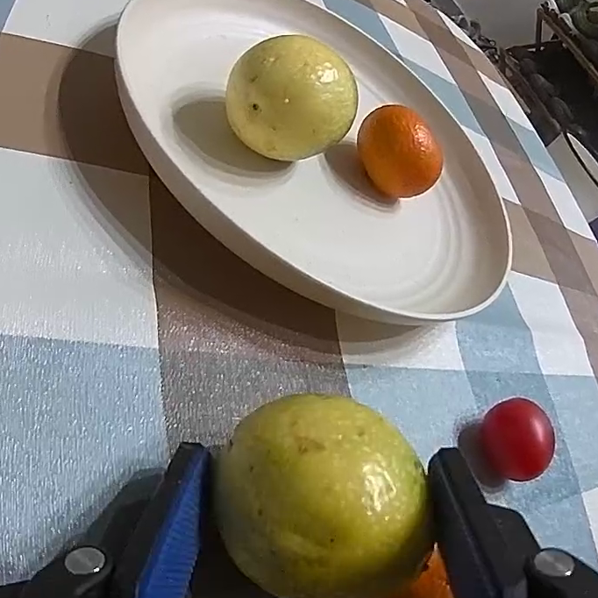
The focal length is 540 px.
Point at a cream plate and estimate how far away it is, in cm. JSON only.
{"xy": [429, 258], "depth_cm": 29.2}
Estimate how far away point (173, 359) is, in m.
0.181
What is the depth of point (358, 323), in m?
0.244
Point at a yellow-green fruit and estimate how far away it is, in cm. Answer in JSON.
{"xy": [316, 487], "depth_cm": 10.4}
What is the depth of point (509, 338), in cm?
31.7
